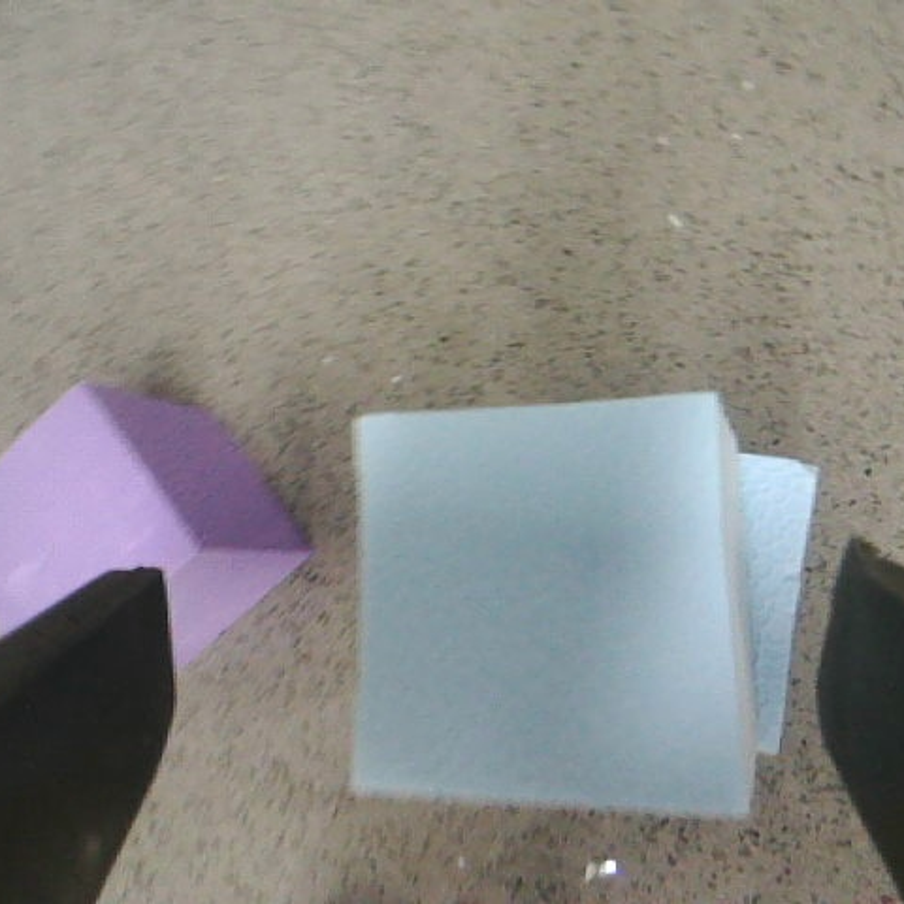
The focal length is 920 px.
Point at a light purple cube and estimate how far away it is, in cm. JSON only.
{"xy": [119, 479], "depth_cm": 23.6}
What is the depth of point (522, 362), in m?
0.27
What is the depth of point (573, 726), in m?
0.13
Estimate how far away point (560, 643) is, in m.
0.14
